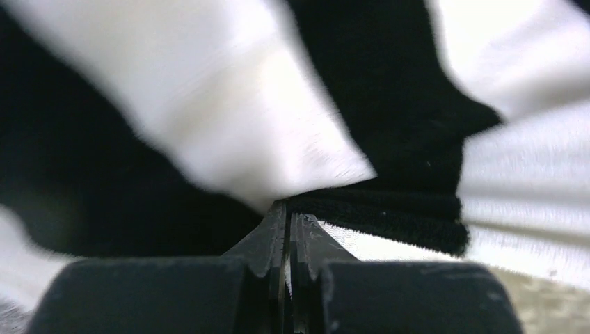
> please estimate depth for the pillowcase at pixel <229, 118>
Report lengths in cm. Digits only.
13.3
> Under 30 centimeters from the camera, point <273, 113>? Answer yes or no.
yes
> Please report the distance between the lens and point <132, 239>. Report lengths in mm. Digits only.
141
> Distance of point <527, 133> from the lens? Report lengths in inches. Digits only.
6.1
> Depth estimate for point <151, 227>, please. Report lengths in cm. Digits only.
14.2
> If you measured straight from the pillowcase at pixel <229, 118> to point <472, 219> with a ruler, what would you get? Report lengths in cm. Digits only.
13.4
